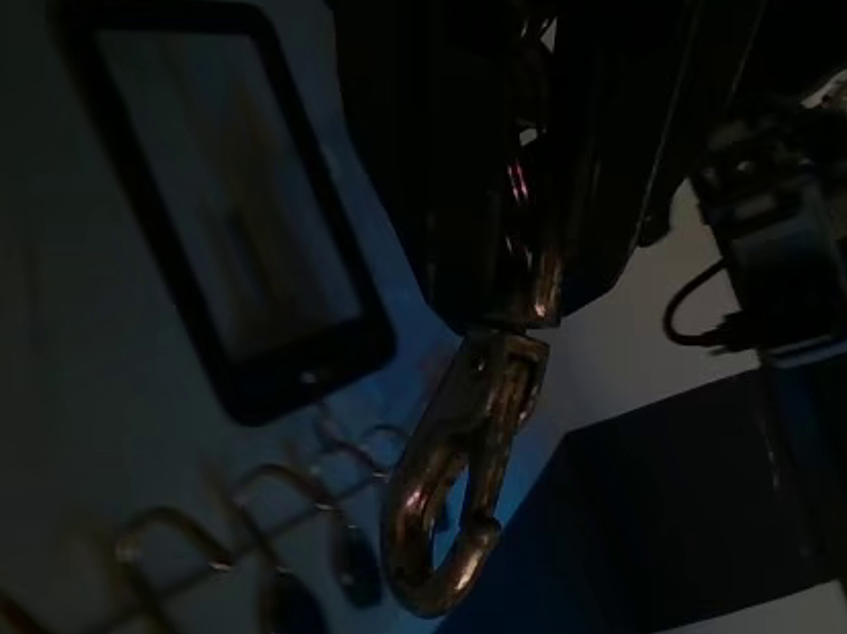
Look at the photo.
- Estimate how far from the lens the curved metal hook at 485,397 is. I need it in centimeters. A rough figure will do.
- 10 centimeters, roughly.
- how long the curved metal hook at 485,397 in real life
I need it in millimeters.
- I'd say 34 millimeters.
